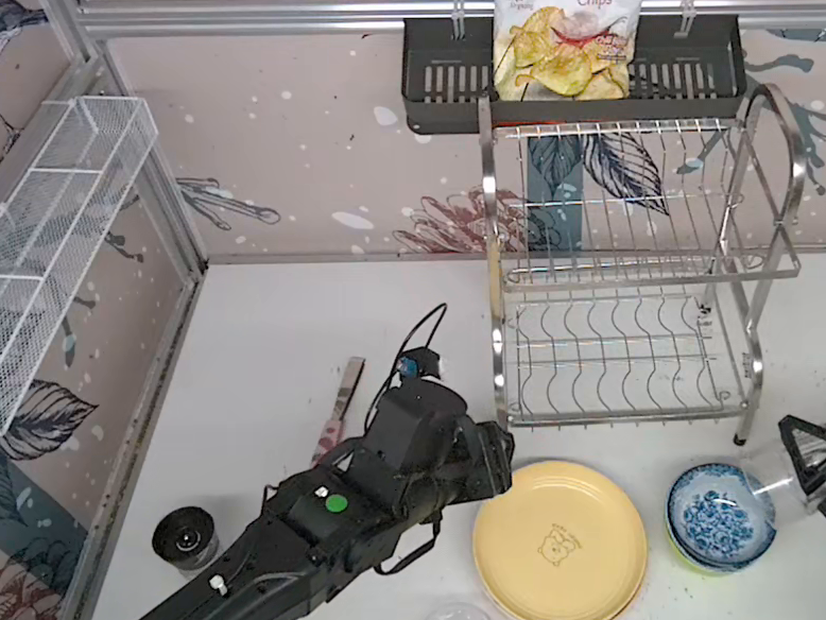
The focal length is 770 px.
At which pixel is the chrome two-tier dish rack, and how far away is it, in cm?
(635, 291), 111.9 cm
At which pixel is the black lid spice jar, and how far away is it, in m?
(175, 531), 0.816 m
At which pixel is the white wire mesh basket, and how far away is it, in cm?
(17, 261), 80.3 cm
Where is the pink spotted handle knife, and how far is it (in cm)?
(350, 377), 107.7 cm
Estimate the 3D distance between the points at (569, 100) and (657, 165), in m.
0.301
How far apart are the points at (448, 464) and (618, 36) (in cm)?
52.3
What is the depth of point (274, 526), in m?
0.535
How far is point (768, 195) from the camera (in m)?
0.843
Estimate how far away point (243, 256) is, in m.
1.270
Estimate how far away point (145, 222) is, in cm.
116.8
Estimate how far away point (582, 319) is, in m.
1.093
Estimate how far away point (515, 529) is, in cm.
90.3
